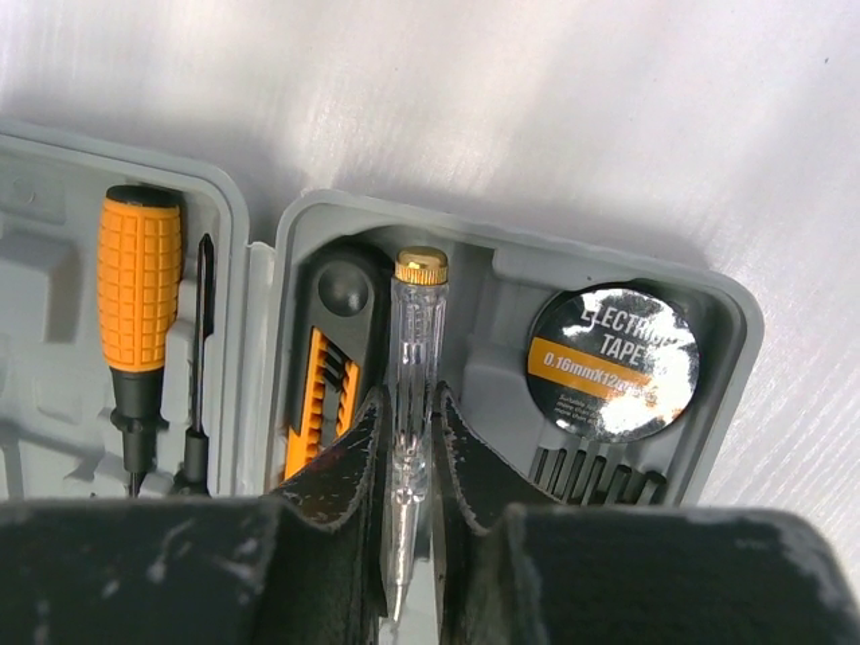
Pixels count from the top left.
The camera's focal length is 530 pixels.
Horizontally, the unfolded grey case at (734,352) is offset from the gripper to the right.
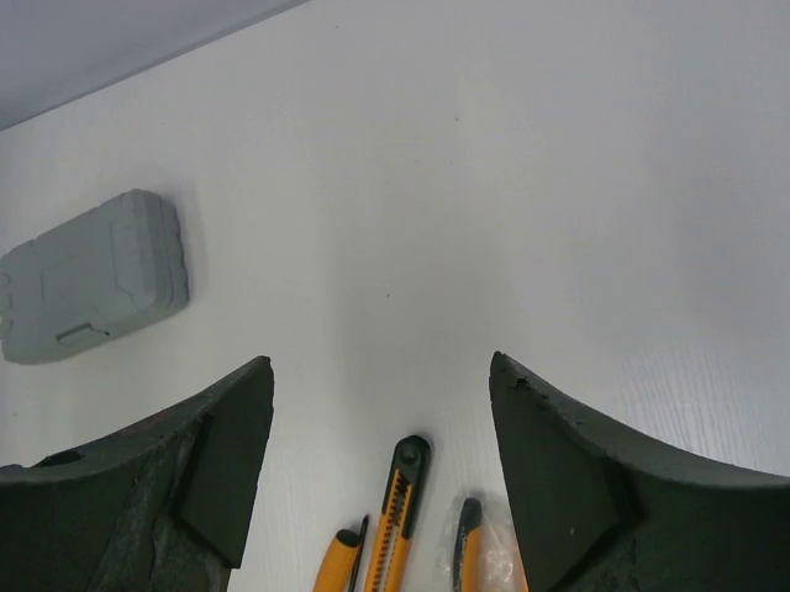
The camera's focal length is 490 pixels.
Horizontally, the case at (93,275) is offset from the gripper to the left.
